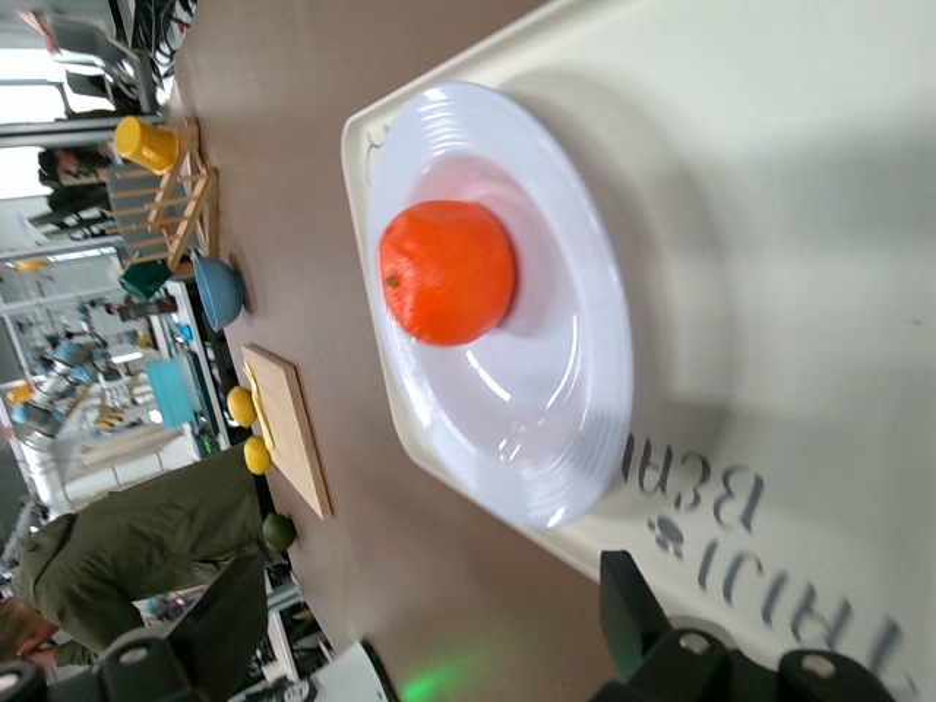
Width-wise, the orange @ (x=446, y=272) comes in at 6.9 cm.
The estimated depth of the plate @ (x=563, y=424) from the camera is 29.7 cm.
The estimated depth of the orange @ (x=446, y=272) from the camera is 27.1 cm.
